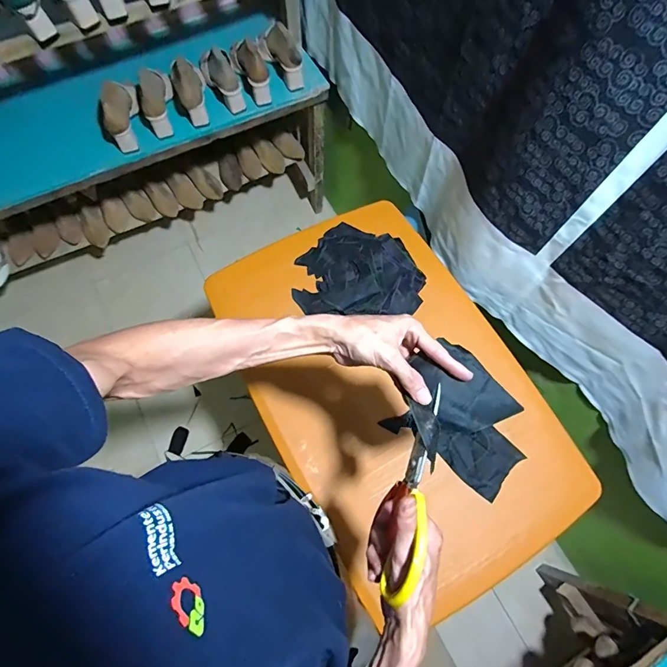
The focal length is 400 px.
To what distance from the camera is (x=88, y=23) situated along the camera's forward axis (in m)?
0.879

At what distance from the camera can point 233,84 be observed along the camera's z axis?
3.536 ft

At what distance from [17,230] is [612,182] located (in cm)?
172.6

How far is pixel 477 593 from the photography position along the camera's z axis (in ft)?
2.148

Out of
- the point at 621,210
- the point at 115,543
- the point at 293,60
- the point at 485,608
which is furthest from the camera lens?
the point at 485,608

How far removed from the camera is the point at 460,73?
0.694m

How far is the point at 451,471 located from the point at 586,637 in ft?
2.551

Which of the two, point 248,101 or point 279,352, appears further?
point 248,101

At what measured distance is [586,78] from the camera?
1.584 ft

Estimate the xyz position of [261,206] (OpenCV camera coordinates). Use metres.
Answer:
(-0.326, -0.571, 1.786)

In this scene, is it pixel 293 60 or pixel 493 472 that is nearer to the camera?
pixel 493 472

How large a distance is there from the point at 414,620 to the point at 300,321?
310 mm

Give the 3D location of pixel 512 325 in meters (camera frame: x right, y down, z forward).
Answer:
(0.411, -0.018, 0.909)

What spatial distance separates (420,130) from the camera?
0.888 m

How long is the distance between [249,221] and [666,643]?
1.798 m

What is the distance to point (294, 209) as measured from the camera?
1.768 m

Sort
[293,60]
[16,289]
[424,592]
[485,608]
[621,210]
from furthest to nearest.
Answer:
[16,289]
[485,608]
[293,60]
[621,210]
[424,592]

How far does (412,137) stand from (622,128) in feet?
1.692

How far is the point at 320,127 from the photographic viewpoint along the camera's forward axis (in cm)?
136.3

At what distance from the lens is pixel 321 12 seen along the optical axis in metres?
1.128

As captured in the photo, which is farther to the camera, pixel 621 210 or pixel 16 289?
pixel 16 289

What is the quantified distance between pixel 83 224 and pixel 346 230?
44.33 inches

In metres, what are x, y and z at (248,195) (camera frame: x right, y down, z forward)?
(-0.390, -0.631, 1.814)
